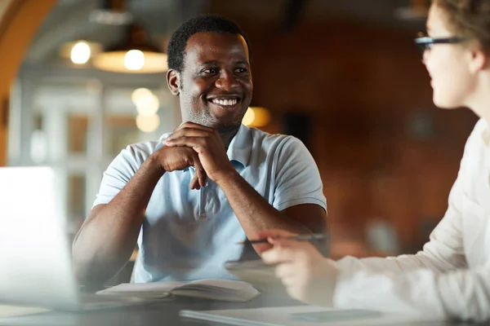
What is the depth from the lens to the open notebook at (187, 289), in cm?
165.3
